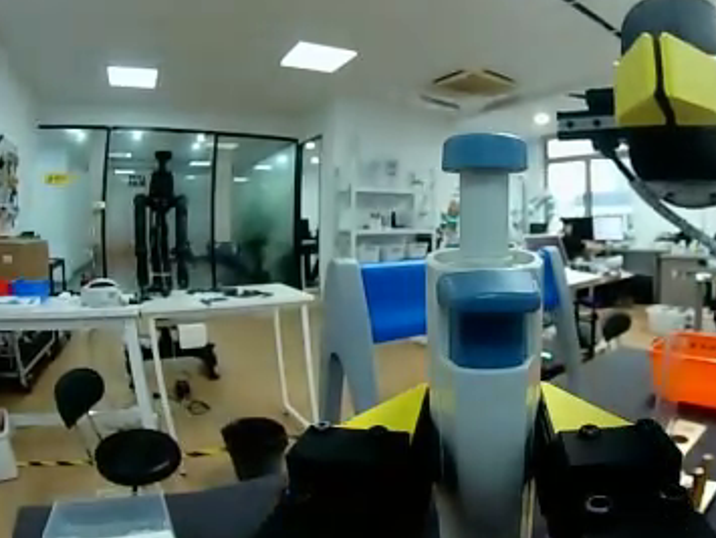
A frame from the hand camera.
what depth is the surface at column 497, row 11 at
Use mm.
2569 mm
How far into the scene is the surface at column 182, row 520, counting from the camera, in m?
0.376 m
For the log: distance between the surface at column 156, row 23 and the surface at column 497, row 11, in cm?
274.4 cm
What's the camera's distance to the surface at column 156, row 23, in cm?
284.3 cm
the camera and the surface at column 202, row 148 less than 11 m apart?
yep
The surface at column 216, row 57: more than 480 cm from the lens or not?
nope
